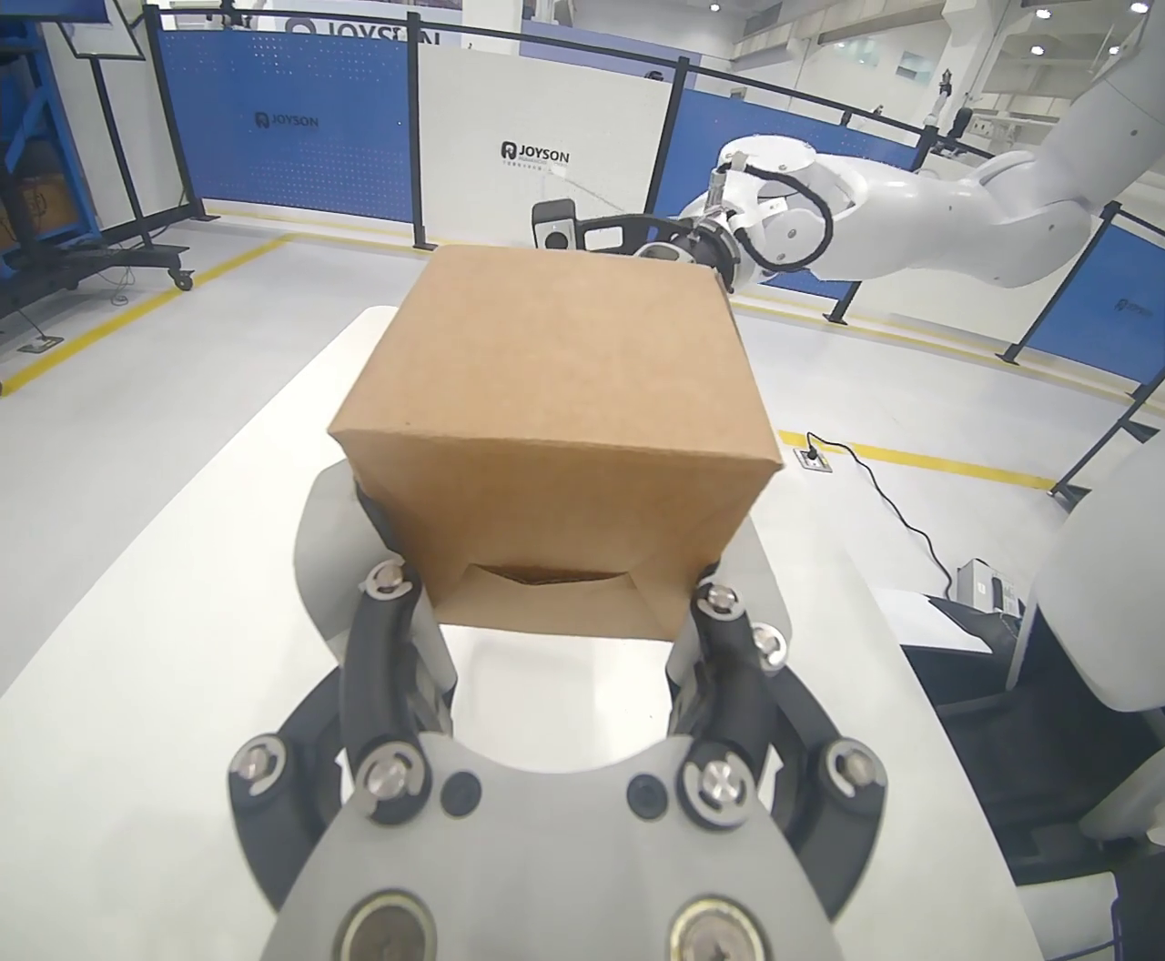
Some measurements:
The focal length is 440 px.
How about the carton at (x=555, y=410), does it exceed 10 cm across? no
